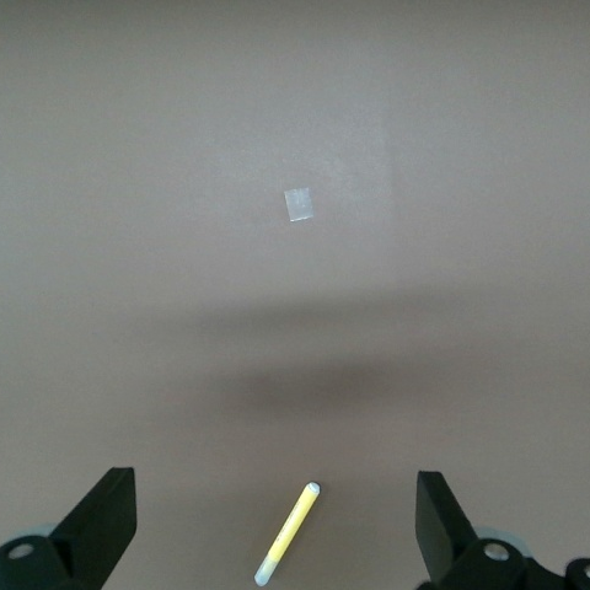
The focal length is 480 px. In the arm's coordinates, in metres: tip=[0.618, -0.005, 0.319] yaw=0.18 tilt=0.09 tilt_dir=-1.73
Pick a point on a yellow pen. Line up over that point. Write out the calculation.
Yellow pen: at (310, 492)
Where the gripper would land: (306, 306)
Gap right in the image ≈ 0.000 m
Gap up in the image ≈ -0.200 m
Image right, in the arm's axes = (cos(yaw), sin(yaw)) = (cos(0.18), sin(0.18)) = (0.984, 0.179)
Image up, in the arm's axes = (-sin(yaw), cos(yaw)) = (-0.179, 0.984)
Move = gap right × image right + gap up × image up = 0.000 × (0.984, 0.179) + (-0.200) × (-0.179, 0.984) = (0.036, -0.197) m
New position = tip + move = (0.618, -0.005) + (0.036, -0.197) = (0.654, -0.202) m
Distance to move = √(0.036² + (-0.197)²) = 0.200 m
Already lined up (within 0.02 m)? 0.200 ≥ 0.02, so no
